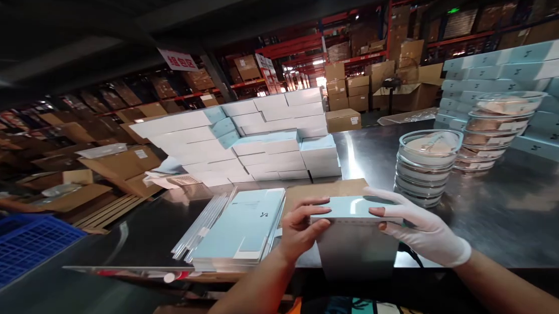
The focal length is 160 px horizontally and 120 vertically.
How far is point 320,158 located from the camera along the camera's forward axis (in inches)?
24.38

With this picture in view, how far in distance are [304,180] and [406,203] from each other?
21.70 inches

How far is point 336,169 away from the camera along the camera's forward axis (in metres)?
0.650

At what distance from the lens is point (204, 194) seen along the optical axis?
107.6 centimetres

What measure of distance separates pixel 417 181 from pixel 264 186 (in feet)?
2.155

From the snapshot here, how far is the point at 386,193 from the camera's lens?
0.236 metres

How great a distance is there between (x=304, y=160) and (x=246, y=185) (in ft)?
1.256

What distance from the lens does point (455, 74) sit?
73.7 centimetres

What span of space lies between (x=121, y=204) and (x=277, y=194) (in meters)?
2.812

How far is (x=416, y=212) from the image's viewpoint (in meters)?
0.192

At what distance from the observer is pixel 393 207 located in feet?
0.675

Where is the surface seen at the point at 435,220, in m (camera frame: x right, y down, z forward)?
(0.210, 0.114, 0.181)

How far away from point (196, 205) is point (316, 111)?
1.074 meters

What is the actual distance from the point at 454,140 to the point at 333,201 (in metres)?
0.372

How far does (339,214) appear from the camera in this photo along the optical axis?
0.240 m

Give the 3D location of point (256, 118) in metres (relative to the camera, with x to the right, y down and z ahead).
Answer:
(-0.100, -0.240, 0.779)

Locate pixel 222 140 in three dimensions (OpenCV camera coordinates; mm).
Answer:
(-222, -89, 693)

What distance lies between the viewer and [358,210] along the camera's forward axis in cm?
23.6
